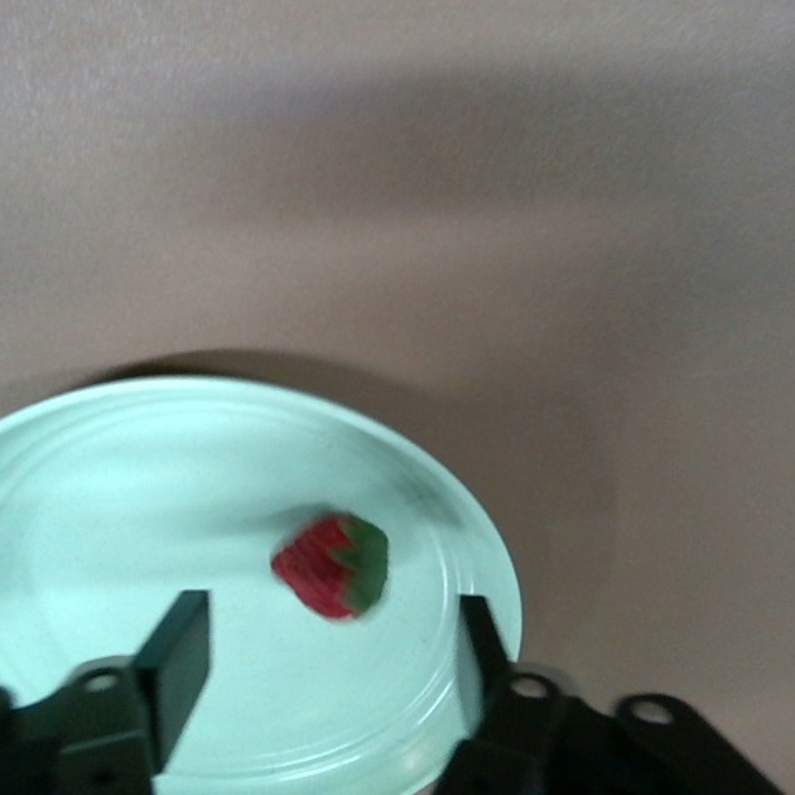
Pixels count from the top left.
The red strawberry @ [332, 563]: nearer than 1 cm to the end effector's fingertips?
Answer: No
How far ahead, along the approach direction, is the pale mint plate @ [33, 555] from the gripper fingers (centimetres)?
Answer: About 4.3 cm
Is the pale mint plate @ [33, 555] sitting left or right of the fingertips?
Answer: Left
